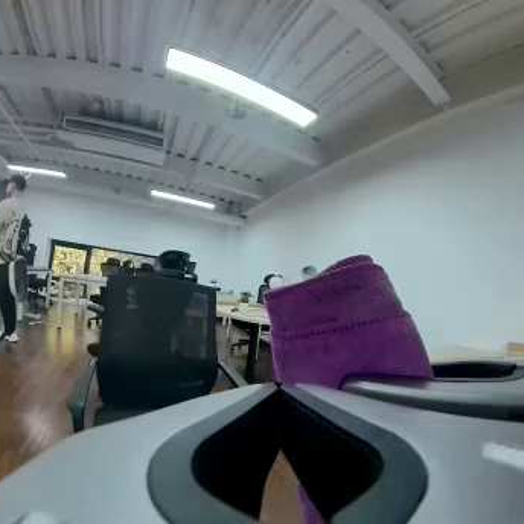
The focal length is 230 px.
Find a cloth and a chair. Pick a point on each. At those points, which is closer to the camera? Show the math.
Cloth: at (346, 323), depth ≈ 11.9 cm
Chair: at (150, 340), depth ≈ 84.6 cm
Depths: 11.9 < 84.6
Closer: cloth
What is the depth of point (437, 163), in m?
1.60
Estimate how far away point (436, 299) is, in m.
1.59
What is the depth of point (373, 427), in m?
0.07
